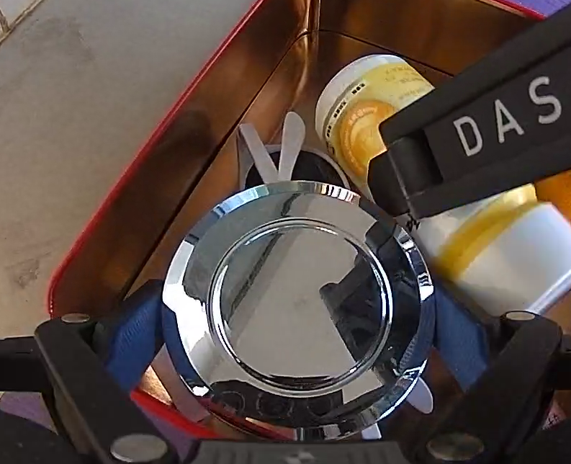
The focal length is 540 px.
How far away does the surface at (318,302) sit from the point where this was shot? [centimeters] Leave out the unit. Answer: 13.3
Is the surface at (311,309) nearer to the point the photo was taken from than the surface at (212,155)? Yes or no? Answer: yes
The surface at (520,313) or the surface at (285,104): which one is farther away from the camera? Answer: surface at (285,104)
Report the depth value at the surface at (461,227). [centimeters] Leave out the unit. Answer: 16.2
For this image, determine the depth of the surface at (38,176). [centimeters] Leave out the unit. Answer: 25.0
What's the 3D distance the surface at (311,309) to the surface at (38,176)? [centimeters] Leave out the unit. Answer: 18.1
